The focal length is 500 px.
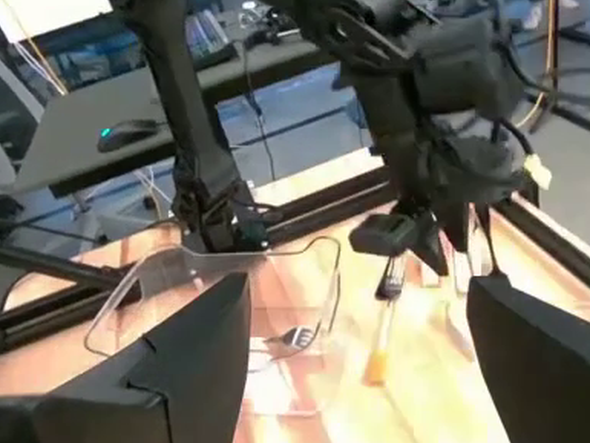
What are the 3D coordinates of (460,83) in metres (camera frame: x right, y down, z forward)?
(0.123, -0.103, 0.359)

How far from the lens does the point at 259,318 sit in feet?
2.061

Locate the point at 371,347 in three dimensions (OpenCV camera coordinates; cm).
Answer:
(8.5, 13.8, 54.7)

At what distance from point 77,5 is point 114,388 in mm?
3278

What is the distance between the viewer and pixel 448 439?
0.442 meters

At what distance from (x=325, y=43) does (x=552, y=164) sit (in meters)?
2.093

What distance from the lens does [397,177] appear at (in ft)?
1.442

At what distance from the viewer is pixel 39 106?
193.8 centimetres

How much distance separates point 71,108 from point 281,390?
3.703 feet

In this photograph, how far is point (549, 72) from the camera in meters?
2.491

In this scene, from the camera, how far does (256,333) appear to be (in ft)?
1.993

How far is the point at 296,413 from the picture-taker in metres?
0.504

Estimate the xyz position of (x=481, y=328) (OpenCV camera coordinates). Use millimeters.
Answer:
(37, 21, 97)

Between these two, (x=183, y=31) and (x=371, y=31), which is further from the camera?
(x=183, y=31)

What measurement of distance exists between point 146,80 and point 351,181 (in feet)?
2.787

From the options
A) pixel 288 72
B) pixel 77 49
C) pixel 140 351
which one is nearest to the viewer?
pixel 140 351

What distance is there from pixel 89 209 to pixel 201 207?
92.68 inches

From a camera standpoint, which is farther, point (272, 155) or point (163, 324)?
point (272, 155)

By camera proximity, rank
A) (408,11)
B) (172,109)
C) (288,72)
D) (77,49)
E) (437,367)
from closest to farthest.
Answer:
(408,11)
(437,367)
(172,109)
(288,72)
(77,49)

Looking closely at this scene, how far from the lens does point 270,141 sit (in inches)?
120.00

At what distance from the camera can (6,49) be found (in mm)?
2919

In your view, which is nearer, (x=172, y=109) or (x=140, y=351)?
(x=140, y=351)

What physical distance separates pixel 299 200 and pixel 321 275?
0.573ft
